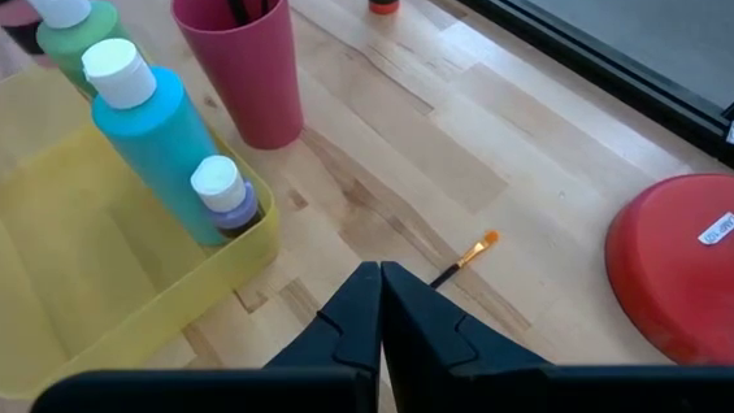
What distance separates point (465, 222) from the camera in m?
0.328

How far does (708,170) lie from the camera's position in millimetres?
341

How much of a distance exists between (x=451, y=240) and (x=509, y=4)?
262 millimetres

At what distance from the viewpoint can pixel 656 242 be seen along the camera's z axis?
0.941 ft

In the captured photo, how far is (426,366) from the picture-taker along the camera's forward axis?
2.79 inches

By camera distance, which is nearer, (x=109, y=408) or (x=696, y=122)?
(x=109, y=408)

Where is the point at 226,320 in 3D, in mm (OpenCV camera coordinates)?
(-100, 81, 295)

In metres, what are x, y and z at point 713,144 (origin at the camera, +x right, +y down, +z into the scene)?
(0.272, -0.048, 0.343)

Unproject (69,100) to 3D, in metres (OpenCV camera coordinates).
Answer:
(-0.273, -0.097, 0.374)

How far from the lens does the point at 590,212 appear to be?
0.328m

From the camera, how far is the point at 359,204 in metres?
0.338

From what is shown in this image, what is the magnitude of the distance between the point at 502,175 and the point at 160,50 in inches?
14.47

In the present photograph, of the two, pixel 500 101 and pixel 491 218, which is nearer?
pixel 491 218

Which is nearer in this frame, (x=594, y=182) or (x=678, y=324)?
(x=678, y=324)

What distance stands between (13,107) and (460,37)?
1.361 ft

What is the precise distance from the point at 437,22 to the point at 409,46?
0.147ft

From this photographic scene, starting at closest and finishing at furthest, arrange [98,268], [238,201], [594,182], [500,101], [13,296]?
[238,201]
[13,296]
[98,268]
[594,182]
[500,101]

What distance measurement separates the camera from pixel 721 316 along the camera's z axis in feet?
0.858

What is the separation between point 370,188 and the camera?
0.345 metres

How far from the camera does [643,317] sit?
0.907 ft

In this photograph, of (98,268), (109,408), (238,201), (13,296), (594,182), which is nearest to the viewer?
(109,408)

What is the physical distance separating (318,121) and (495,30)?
0.206m

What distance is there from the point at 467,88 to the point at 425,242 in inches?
6.36
